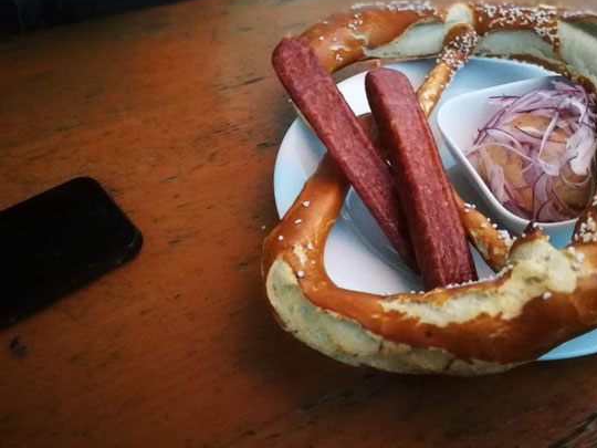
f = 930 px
80 cm: is the pretzel at pixel (527, 263) farther than that from the camera?
[A] No [B] Yes
A
What's the camera's distance to the red sausage stick at pixel (342, 137)?
[A] 28 cm [B] 15 cm [C] 51 cm
C
From the camera's point of view, is the small white bowl more than 130 cm away?
[A] Yes [B] No
B
What's the camera depth reading for the second salami stick at pixel (420, 181)?
[A] 25 cm [B] 48 cm [C] 13 cm
B
